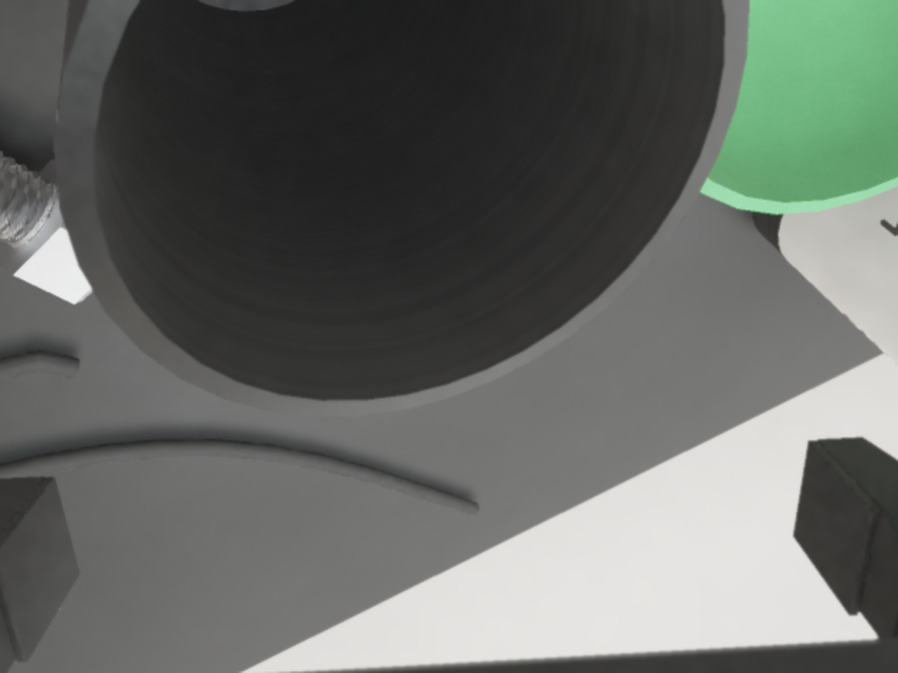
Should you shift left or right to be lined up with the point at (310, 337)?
left
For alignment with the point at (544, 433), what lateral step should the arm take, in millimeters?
47 mm to the right
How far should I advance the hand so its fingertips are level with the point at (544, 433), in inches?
7.8 in
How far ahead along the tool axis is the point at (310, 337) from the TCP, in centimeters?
1.4 cm
